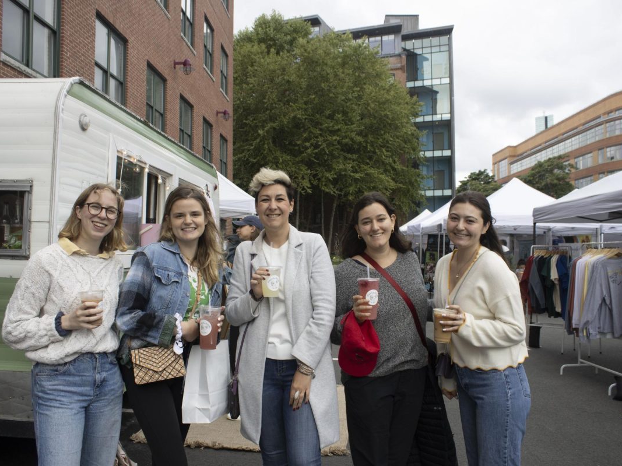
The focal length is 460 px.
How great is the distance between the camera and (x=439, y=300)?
2612 millimetres

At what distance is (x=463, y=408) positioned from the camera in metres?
2.47

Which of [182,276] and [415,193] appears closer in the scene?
[182,276]

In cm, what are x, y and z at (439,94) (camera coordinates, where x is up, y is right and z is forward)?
(1420, 1315, 4722)

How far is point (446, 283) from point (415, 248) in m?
20.5

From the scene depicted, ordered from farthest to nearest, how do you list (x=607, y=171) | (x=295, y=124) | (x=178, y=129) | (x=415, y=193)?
(x=607, y=171), (x=415, y=193), (x=295, y=124), (x=178, y=129)

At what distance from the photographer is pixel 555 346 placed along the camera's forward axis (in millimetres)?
8732

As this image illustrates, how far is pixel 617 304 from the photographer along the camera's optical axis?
6215 millimetres

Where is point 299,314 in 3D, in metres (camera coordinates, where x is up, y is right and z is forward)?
(-0.42, -0.06, 2.35)

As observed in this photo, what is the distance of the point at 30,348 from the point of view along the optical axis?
83.4 inches

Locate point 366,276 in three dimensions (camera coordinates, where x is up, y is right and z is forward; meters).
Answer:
(-0.24, 0.31, 2.54)

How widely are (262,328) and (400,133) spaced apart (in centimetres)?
2691

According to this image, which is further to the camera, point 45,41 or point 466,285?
point 45,41

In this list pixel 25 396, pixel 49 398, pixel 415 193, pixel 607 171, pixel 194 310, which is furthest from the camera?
pixel 607 171

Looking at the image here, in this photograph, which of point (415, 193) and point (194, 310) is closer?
point (194, 310)

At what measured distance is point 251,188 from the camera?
260 cm

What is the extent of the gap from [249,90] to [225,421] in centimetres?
2324

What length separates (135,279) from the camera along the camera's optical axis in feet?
7.66

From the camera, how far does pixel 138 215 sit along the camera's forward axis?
4.76 metres

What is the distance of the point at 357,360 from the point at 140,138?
10.8ft

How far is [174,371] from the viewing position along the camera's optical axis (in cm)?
231

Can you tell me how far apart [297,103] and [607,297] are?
20760 mm

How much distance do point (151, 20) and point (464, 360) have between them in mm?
13194
